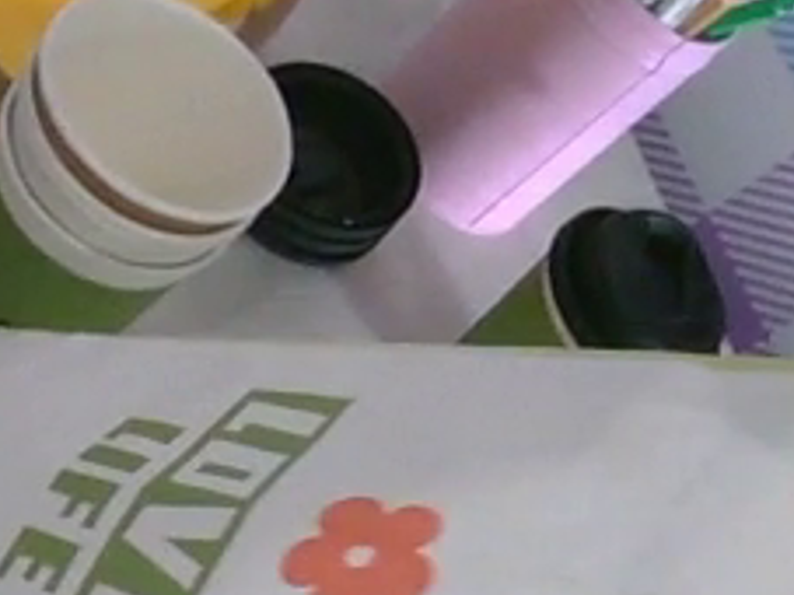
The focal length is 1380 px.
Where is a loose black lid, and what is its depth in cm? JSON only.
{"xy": [337, 166], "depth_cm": 63.5}
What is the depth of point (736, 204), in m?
0.852
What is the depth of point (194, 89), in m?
0.440
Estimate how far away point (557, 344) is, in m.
0.561
